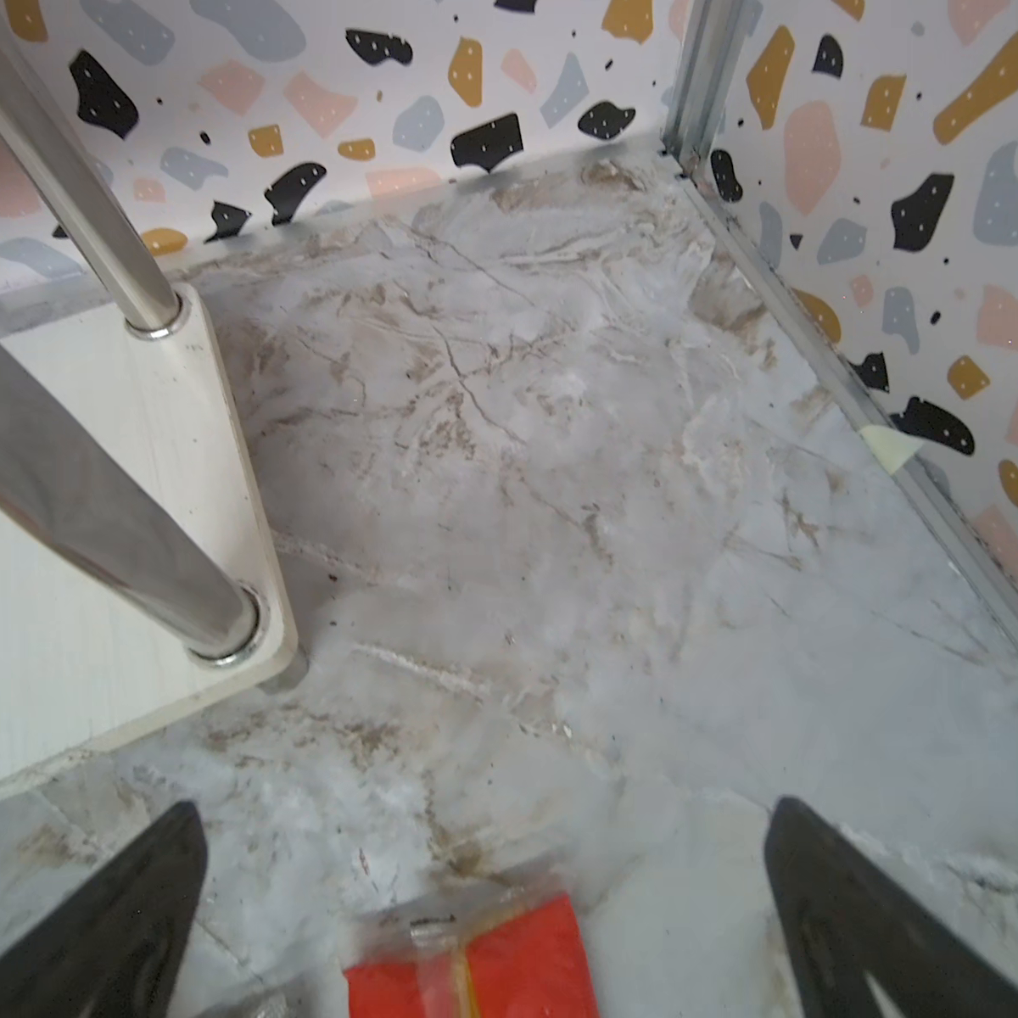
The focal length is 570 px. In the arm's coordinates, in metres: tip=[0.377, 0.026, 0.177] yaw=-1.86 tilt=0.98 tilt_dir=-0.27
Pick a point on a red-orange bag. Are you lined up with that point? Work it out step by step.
Red-orange bag: pixel (478, 970)
Spot straight below the gripper: (502, 843)
Error right in the picture ≈ -0.009 m
Error up in the picture ≈ -0.036 m
Picture right, in the arm's axes = (cos(yaw), sin(yaw)) = (cos(-1.86), sin(-1.86)) = (-0.285, -0.958)
Picture up, in the arm's axes = (-sin(yaw), cos(yaw)) = (0.958, -0.285)
Move = error right × picture right + error up × picture up = -0.009 × (-0.285, -0.958) + (-0.036) × (0.958, -0.285) = (-0.032, 0.019) m
Goal = tip + move = (0.377, 0.026) + (-0.032, 0.019) = (0.345, 0.045) m
Distance to move = √((-0.032)² + 0.019²) = 0.037 m
Lined up (within 0.02 m)? 0.037 ≥ 0.02, so no
